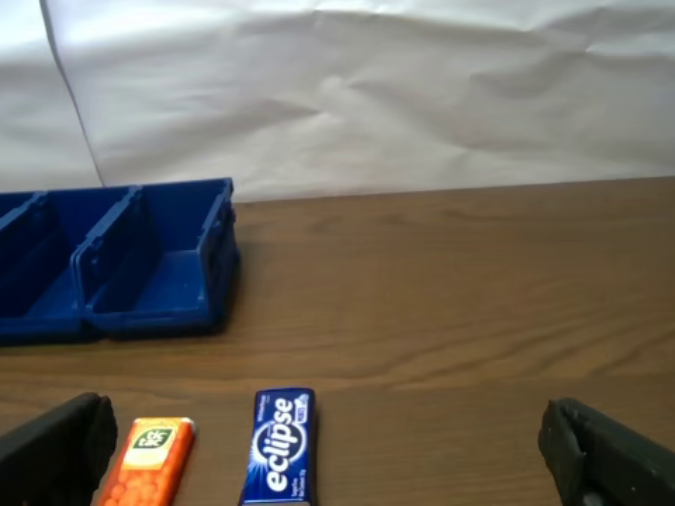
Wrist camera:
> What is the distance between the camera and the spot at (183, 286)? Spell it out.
Seventeen inches.
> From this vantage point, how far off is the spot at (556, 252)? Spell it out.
Nineteen inches.
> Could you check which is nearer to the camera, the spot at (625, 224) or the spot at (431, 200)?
The spot at (625, 224).
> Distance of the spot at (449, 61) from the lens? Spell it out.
Twenty inches.
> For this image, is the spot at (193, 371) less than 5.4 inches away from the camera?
Nope.
